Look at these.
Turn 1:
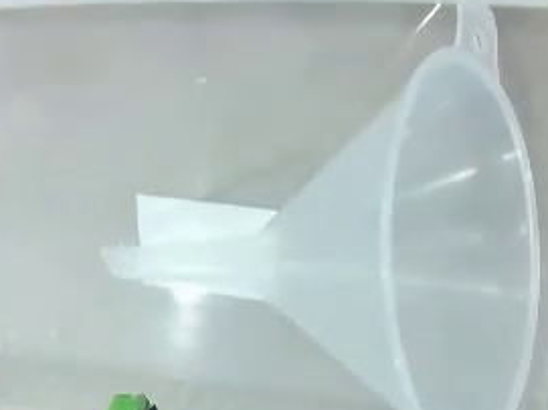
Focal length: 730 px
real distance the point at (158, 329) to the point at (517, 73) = 16.1 cm
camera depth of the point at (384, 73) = 21.5 cm
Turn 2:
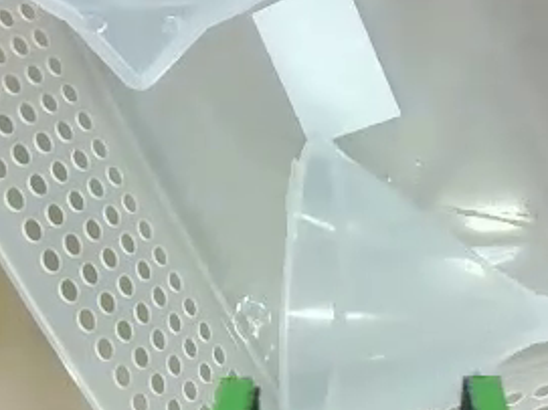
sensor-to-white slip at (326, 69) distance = 25.0 cm
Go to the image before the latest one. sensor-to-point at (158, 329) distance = 27.6 cm
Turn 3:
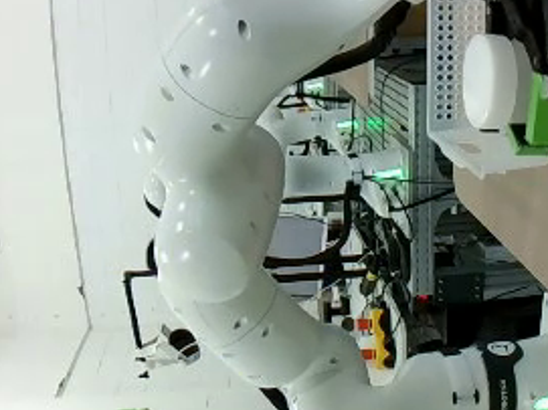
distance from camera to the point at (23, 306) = 506.2 cm
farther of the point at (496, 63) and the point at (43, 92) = the point at (43, 92)
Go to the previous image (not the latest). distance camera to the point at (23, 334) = 36.7 cm
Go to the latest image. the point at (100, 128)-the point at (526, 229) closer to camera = the point at (526, 229)
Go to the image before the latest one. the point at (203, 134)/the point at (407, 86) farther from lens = the point at (203, 134)
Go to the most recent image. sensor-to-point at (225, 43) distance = 56.1 cm
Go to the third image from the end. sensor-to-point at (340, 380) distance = 26.6 cm
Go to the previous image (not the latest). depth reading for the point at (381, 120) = 24.9 cm
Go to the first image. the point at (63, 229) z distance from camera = 26.7 cm
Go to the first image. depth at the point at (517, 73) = 20.5 cm
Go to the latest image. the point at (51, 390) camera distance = 430.5 cm
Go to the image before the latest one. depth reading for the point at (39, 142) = 25.7 cm
